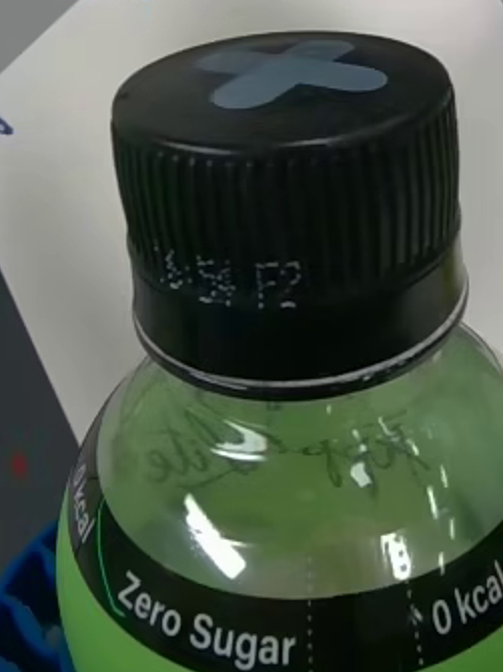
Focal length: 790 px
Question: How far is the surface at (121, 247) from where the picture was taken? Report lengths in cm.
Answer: 69.0 cm.

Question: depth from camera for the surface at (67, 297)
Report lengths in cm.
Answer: 69.9 cm.

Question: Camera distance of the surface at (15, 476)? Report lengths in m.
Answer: 1.759 m.

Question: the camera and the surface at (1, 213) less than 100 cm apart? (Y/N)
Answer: Y.

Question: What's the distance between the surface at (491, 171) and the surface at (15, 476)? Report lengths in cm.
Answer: 145.4 cm.

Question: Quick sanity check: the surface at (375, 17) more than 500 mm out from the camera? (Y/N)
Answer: Y.

